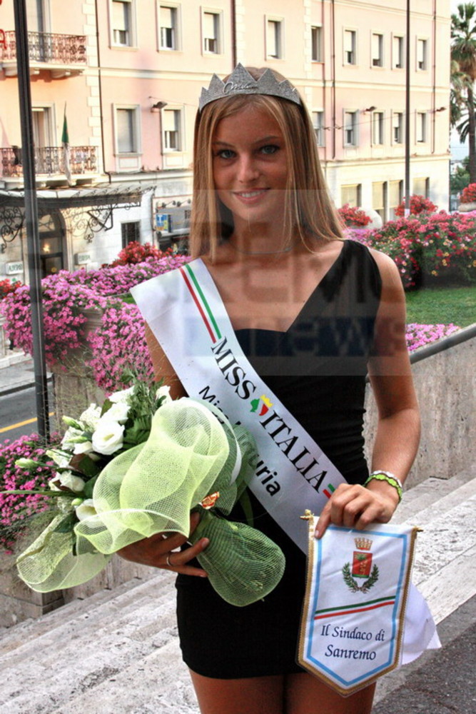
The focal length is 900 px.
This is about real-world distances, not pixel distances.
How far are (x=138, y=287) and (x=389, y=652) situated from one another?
1.87ft

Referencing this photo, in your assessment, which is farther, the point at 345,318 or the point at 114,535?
the point at 345,318

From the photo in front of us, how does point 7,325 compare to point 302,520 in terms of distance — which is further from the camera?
point 7,325

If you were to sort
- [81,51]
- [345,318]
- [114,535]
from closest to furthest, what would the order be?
[114,535] → [345,318] → [81,51]

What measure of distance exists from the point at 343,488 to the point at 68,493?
33cm

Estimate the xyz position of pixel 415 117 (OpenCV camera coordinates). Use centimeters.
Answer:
(51, -69, 258)

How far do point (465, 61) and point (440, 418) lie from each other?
1.84 metres

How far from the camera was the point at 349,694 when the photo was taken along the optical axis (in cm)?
112

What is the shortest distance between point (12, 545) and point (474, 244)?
6.61ft

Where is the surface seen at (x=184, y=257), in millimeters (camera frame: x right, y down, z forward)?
(-147, -273, 2469)

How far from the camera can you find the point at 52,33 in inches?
103

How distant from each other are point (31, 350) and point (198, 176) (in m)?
1.90

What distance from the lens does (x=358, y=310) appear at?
47.2 inches

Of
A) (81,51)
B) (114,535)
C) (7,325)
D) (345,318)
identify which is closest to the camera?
(114,535)

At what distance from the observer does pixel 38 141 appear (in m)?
2.68

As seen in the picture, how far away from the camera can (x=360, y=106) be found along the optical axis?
2.50 meters

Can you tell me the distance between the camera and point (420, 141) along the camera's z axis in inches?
103

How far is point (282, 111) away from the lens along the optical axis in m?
1.16

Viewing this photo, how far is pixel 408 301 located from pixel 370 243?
1.07 feet

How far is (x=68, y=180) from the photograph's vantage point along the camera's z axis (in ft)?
8.95

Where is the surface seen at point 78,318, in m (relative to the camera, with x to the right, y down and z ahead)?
(-0.54, -0.13, 3.05)

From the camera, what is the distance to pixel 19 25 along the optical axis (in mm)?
2574

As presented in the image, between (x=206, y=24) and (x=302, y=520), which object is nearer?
(x=302, y=520)
